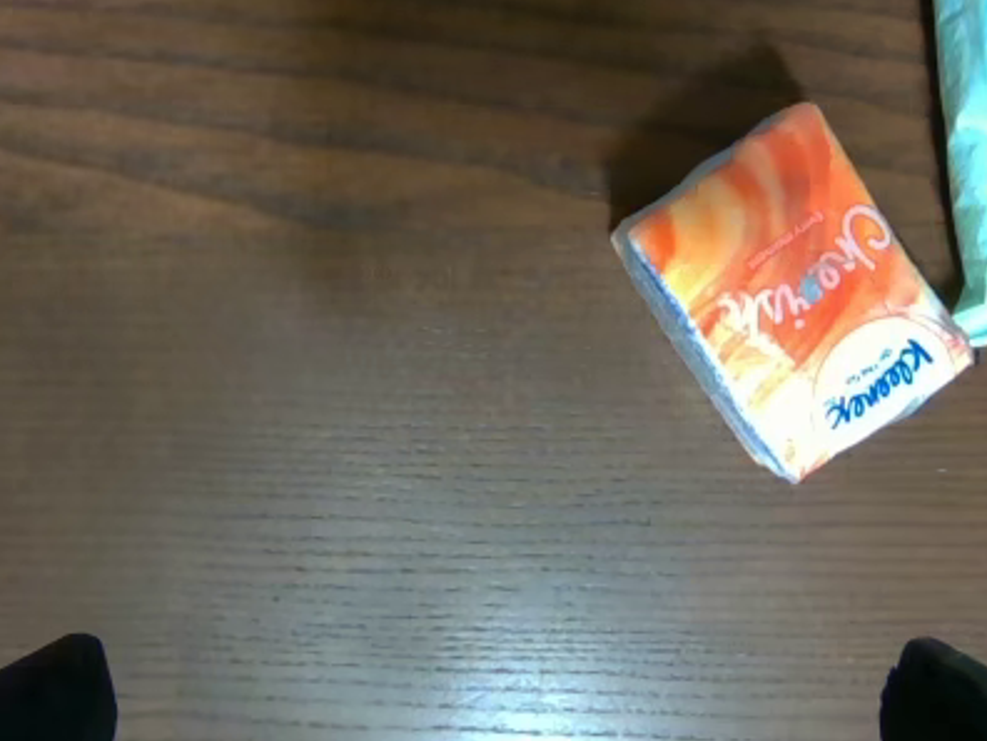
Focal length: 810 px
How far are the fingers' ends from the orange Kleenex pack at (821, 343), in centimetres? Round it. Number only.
12
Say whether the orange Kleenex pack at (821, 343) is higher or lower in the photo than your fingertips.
higher
